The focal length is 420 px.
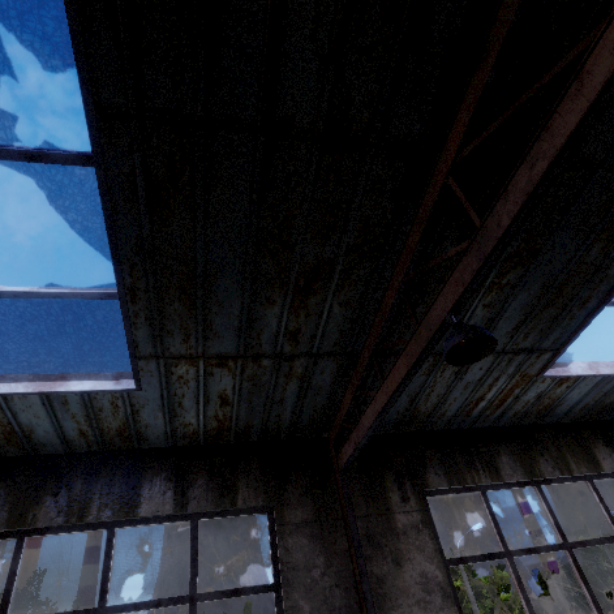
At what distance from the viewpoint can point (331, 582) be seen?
5549 millimetres

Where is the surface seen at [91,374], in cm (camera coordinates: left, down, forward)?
(275, 88, 522)

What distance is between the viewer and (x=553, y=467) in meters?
7.44

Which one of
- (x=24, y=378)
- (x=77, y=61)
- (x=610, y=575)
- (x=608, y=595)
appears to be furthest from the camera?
(x=610, y=575)

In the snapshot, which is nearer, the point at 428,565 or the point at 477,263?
the point at 477,263

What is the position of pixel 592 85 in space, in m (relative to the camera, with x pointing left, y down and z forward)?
(-1.56, -1.20, 2.38)

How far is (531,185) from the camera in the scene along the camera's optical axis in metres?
2.79

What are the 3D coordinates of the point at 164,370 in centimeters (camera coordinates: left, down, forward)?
(178, 81, 514)

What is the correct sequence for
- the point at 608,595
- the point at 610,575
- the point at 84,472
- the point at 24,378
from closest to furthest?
the point at 24,378
the point at 84,472
the point at 608,595
the point at 610,575

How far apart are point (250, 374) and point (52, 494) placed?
3.26m

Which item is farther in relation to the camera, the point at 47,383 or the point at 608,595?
the point at 608,595

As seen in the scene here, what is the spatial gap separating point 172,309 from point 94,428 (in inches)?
101

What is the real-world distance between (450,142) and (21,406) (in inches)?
225

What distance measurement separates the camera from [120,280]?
161 inches

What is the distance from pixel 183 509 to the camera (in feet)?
19.0

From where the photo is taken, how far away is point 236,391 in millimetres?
5689

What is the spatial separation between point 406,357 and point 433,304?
75 cm

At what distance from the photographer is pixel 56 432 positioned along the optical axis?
5.61m

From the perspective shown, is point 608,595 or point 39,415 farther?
point 608,595

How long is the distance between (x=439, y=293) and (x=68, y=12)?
11.1 feet

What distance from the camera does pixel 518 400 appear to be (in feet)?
23.8

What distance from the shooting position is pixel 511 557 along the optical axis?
6301mm

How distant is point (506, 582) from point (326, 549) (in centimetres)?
4163
